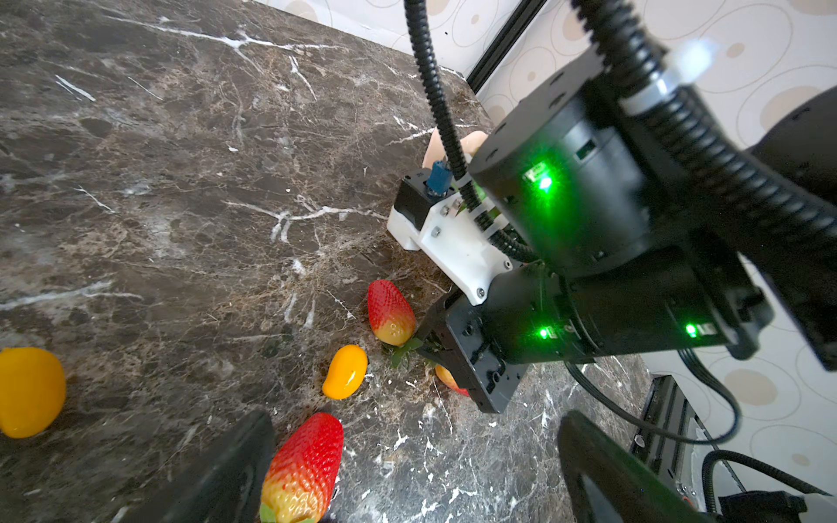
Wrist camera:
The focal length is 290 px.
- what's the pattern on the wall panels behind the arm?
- They're pale with overlapping circle outlines and beige dots inside.
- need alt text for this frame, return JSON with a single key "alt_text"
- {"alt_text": "Black robot arm with glowing green lights reaching over a dark marbled surface scattered with toy-like strawberries and yellow fruit"}
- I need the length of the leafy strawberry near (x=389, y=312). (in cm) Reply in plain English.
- Looks like 6.0 cm.
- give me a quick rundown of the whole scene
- A black robot arm with ribbed cable conduit and green indicator lights reaches in from the right over a brown, white-veined marble-look surface. Red strawberries and smooth yellow fruit-like pieces are spread out on the surface below it. Dark, blurry gripper fingers poke in at the bottom edge, and a light patterned wall is behind the arm.
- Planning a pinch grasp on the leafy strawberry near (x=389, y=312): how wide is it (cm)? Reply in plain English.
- Looks like 3.7 cm.
